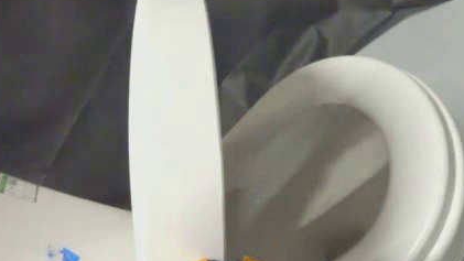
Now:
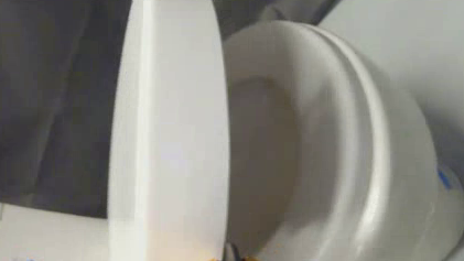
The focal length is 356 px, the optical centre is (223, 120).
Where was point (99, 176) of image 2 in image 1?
[121, 166]
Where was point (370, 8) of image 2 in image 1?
[412, 44]
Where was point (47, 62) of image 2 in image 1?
[90, 47]
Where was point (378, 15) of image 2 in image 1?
[419, 52]
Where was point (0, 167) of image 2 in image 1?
[18, 145]
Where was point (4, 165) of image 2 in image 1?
[23, 144]
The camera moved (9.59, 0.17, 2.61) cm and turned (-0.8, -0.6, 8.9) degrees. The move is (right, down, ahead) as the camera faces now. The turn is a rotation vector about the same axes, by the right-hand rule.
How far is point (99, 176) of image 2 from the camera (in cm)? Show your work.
Same point in image 1: (121, 166)
Lens distortion: too large to triangulate
Estimated depth ≈ 112.4 cm
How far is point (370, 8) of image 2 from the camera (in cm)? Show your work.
Same point in image 1: (412, 44)
Lens distortion: too large to triangulate
Estimated depth ≈ 75.8 cm
